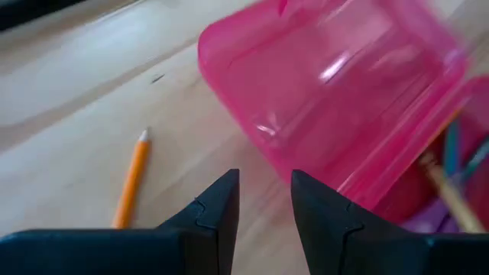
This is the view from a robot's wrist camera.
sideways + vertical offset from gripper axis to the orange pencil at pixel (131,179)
3.3 inches to the left / 1.0 inches down
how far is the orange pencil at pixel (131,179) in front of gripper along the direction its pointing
1.8 inches
